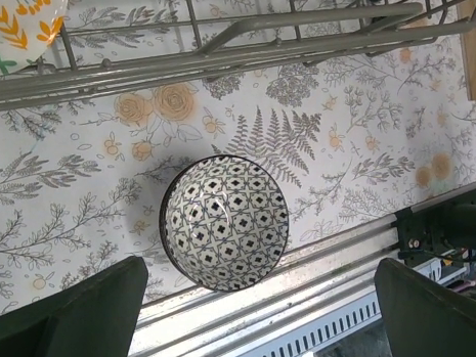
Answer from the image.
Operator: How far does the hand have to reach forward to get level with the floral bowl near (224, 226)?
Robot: ~126 millimetres
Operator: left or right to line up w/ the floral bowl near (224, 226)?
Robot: left
